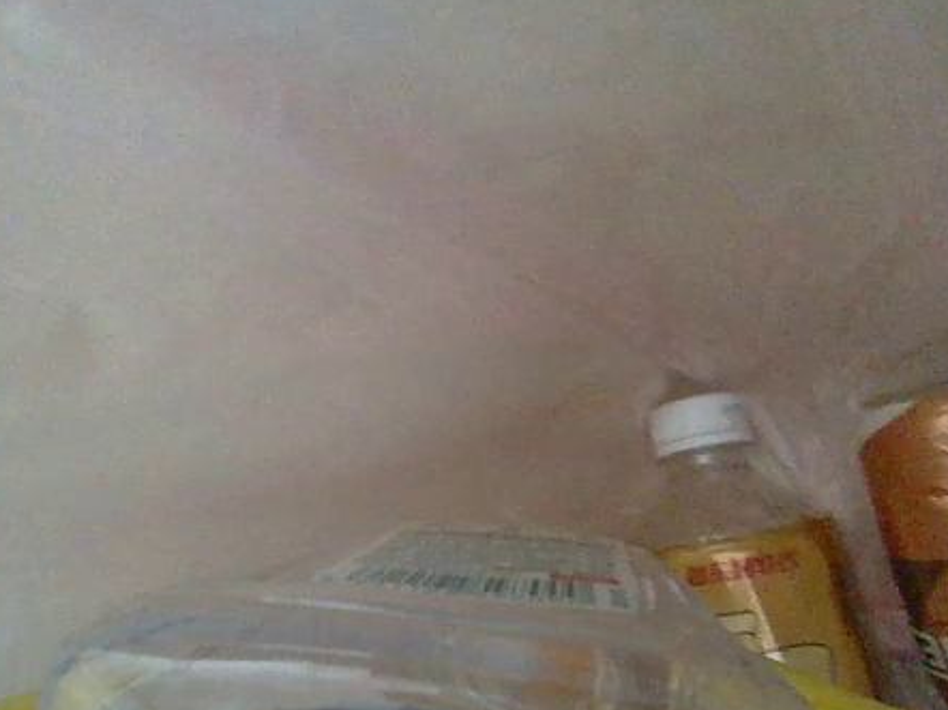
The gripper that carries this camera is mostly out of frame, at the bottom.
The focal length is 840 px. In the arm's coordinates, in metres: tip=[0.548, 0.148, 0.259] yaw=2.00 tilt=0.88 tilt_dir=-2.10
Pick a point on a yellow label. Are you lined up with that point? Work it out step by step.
Yellow label: pixel (783, 612)
Going straight down, the gripper lands at: (399, 706)
Error right in the image ≈ 0.007 m
Error up in the image ≈ 0.004 m
Image right, in the arm's axes = (cos(yaw), sin(yaw)) = (cos(2.00), sin(2.00)) = (-0.416, 0.909)
Image up, in the arm's axes = (-sin(yaw), cos(yaw)) = (-0.909, -0.416)
Move = error right × image right + error up × image up = 0.007 × (-0.416, 0.909) + 0.004 × (-0.909, -0.416) = (-0.007, 0.005) m
New position = tip + move = (0.548, 0.148) + (-0.007, 0.005) = (0.541, 0.153) m
Distance to move = √((-0.007)² + 0.005²) = 0.009 m
Lined up (within 0.02 m)? 0.009 < 0.02, so yes
